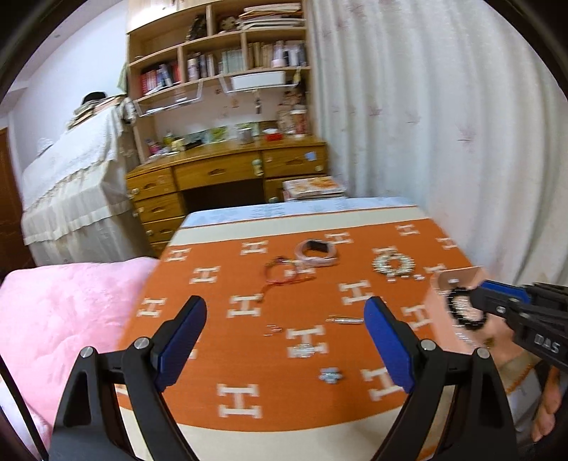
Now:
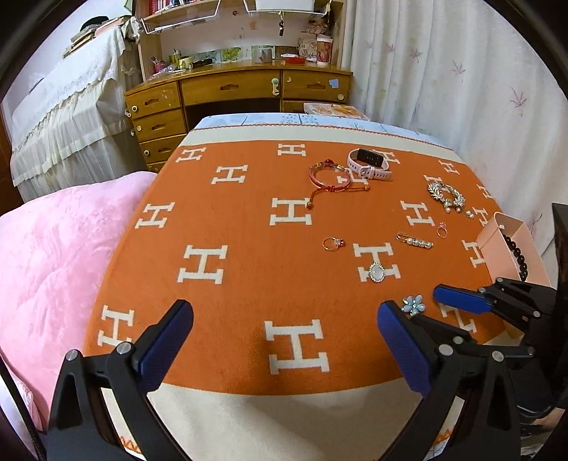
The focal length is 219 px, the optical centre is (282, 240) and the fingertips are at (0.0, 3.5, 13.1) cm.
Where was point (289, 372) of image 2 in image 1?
[232, 416]
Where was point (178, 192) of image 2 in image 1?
[167, 289]
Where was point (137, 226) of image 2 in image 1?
[138, 315]
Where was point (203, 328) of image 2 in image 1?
[180, 386]
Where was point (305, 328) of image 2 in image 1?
[245, 389]
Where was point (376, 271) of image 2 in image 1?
[304, 350]
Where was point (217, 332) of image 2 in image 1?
[188, 389]
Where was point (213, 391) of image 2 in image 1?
[184, 424]
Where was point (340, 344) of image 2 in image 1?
[270, 400]
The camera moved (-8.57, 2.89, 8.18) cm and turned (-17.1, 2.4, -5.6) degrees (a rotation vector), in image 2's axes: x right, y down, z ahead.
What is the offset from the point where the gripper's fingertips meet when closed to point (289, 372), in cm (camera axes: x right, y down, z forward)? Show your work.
In image 1: (232, 416)
Lens distortion: too large to triangulate
Depth by eye ≈ 14.5 cm
Right of the camera ≈ 0.5 cm
Down from the camera ≈ 10.0 cm
Offset = (right, down, depth) - fingertips = (0.5, 10.0, 14.5) - (0.0, 3.5, 13.1) = (0.5, 6.5, 1.4) cm
Between the fingers? no
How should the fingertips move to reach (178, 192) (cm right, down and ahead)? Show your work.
In image 1: (167, 289)
Lens distortion: too large to triangulate
Depth by eye ≈ 27.1 cm
Right of the camera ≈ -14.3 cm
Down from the camera ≈ -6.6 cm
Offset = (right, down, depth) - fingertips = (-14.3, -6.6, 27.1) - (0.0, 3.5, 13.1) = (-14.3, -10.1, 14.0) cm
Between the fingers? no
